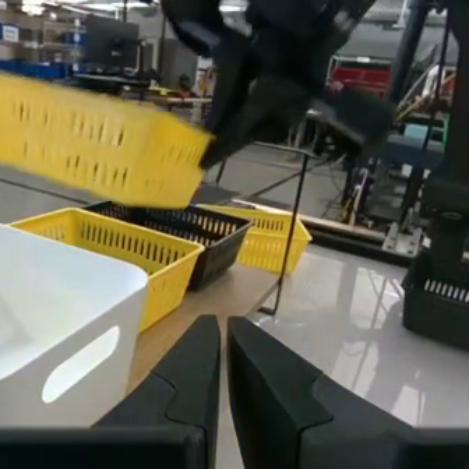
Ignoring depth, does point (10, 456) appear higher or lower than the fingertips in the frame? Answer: lower
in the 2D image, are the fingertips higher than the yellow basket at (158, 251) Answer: no
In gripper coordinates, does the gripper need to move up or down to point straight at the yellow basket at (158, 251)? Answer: down
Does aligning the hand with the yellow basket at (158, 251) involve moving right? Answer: no
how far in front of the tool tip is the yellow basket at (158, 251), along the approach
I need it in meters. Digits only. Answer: 0.345
